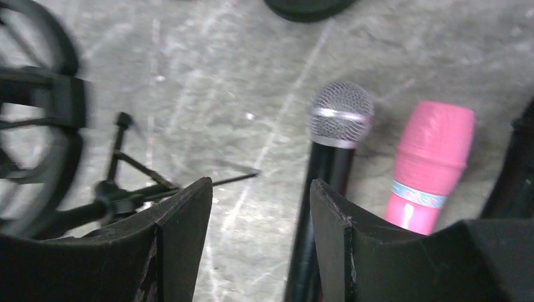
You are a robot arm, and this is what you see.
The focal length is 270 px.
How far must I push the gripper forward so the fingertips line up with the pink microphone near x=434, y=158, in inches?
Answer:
1.2 in
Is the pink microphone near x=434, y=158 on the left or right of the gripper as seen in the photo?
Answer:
right
